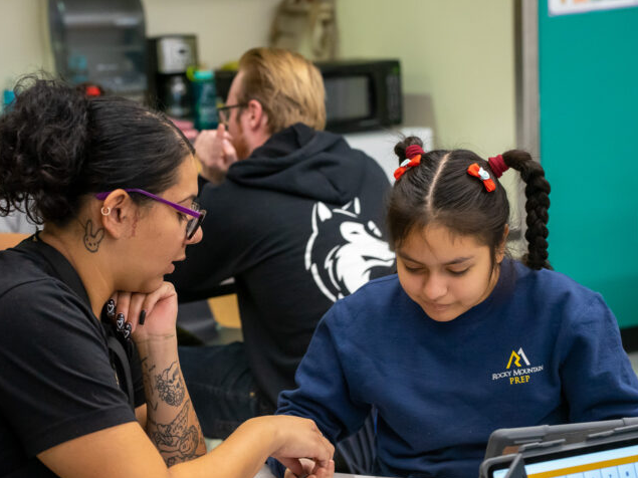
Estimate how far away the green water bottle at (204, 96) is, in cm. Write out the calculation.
Edge pixels: (202, 69), (207, 129)
True size ~ 25.0 cm
Apparent size = sqrt((207 - 202)**2 + (129 - 69)**2) = 60 px
Focal length ~ 1050 px
Depth = focal length * true size / apparent size = 1050 * 25.0 / 60 = 437.5 cm
